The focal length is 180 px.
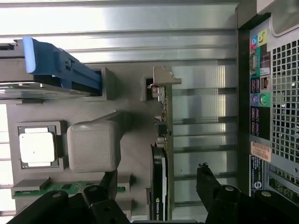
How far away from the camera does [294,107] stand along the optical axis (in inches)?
6.58

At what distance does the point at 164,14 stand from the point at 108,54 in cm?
9.1

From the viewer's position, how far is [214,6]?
24.1 centimetres

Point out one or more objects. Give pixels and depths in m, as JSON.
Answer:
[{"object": "gpu", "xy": [161, 163], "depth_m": 0.174}]

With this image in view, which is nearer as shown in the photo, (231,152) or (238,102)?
(238,102)

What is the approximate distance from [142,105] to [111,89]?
0.047 meters

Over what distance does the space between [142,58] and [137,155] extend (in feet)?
0.426

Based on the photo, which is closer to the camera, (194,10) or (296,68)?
(296,68)

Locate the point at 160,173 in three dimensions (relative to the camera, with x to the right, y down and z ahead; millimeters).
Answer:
(11, 56, 173)

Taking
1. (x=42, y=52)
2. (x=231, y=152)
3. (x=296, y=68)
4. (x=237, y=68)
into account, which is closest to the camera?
(x=42, y=52)

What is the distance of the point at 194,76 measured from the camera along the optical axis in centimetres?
24.8

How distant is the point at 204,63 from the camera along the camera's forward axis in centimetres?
24.7

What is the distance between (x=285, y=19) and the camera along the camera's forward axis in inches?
7.14

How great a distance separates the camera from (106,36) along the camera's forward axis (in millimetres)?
243

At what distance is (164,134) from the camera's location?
0.177 metres

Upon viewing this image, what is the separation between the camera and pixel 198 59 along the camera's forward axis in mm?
246

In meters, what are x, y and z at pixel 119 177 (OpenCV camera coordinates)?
(-0.039, 0.084, 0.242)

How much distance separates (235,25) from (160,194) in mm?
227
